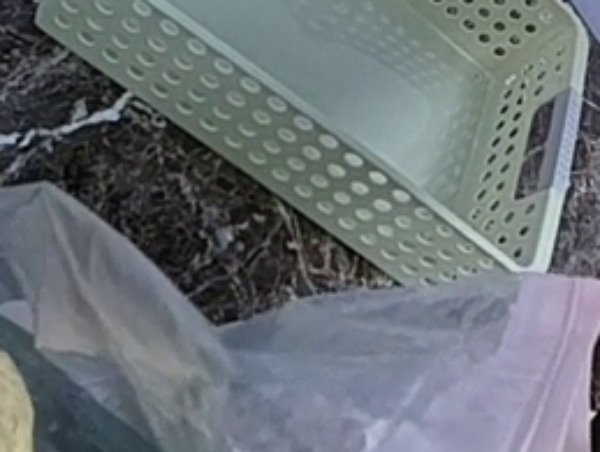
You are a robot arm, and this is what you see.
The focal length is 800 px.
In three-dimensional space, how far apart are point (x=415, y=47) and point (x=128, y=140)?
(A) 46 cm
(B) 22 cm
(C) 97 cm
(B)
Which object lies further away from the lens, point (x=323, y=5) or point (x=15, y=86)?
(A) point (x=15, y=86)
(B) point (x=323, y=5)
(B)
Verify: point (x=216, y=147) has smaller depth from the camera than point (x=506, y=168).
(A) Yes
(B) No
(A)
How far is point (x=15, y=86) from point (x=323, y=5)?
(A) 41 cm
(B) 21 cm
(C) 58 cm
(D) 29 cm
(B)
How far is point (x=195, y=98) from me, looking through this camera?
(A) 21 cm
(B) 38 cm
(B)
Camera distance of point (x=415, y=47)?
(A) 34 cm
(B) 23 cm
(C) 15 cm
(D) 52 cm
(D)
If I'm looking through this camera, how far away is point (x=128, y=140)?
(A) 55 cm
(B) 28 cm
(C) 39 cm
(C)
